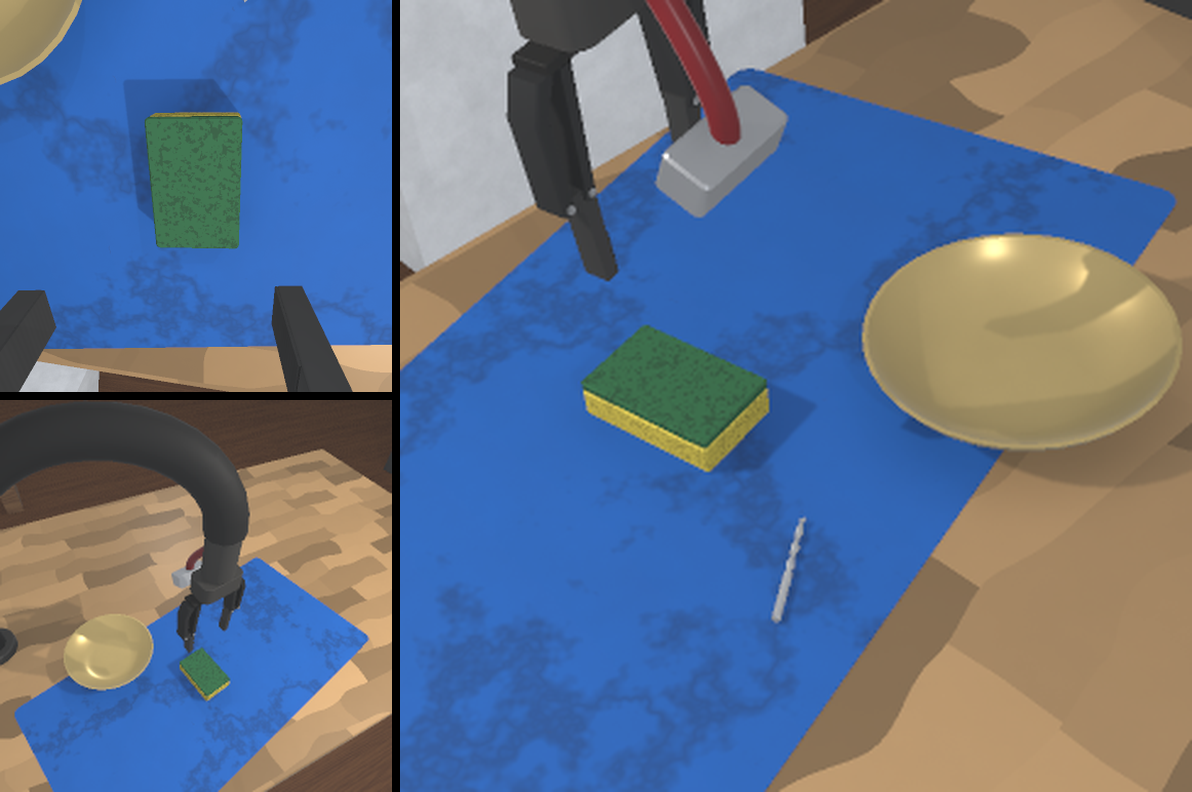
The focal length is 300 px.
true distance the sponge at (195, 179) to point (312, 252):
12 cm
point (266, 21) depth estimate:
18 cm
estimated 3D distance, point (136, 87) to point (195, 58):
4 cm
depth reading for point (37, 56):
17 cm
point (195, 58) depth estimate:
19 cm
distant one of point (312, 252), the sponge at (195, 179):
point (312, 252)
